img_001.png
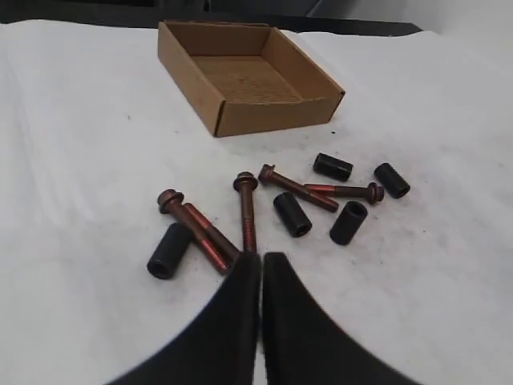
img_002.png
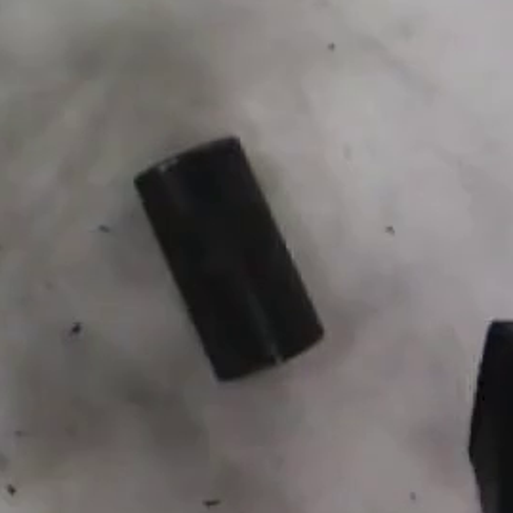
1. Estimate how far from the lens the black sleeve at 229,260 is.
0.139 m.
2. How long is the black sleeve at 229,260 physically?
0.035 m.
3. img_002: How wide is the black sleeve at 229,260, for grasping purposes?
0.018 m.
